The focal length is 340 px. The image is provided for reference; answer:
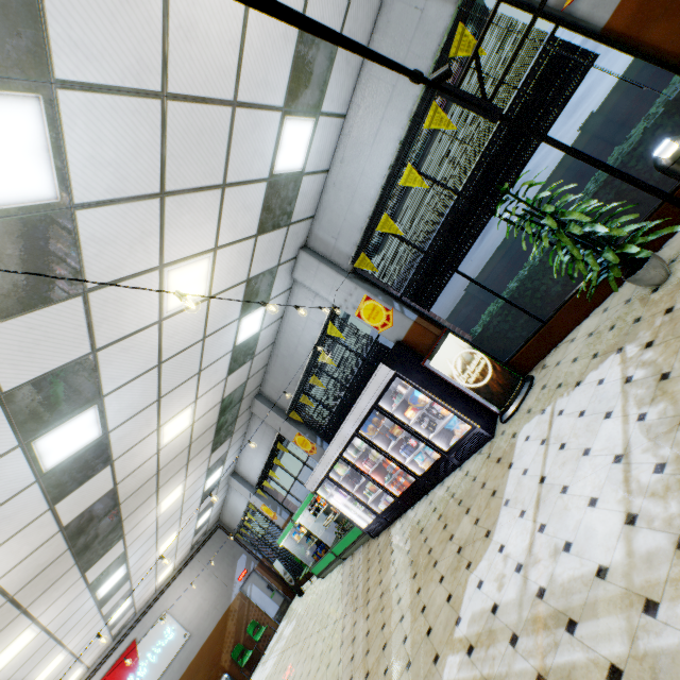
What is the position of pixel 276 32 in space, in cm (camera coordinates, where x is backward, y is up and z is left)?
(-359, 324, 67)

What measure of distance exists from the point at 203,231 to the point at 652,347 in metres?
5.24

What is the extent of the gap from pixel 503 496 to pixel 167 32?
5.90 meters

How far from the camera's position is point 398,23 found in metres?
4.80

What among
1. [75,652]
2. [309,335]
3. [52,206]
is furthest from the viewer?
[75,652]

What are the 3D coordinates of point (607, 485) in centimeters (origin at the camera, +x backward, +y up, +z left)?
(-293, -125, -230)

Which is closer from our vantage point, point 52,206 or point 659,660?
point 659,660

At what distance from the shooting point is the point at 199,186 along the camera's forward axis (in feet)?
12.7

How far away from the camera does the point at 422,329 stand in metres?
6.53

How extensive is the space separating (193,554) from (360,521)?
34.8ft

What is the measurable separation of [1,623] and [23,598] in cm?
39

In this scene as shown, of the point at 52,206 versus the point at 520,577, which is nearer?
the point at 52,206

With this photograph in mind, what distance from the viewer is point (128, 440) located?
5.65 m

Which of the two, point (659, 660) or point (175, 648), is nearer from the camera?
point (659, 660)

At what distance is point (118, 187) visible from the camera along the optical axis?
122 inches

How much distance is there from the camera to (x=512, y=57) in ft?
12.6

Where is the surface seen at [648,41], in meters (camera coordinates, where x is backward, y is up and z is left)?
(-3.68, 3.23, -3.34)

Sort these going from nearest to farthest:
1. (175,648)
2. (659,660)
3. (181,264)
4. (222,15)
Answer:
(659,660), (222,15), (181,264), (175,648)

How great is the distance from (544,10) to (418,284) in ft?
12.5

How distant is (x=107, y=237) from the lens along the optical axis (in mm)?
3283

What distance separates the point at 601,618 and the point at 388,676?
3.27 m

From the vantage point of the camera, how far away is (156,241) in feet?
12.5

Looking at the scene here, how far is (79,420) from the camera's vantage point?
4387mm
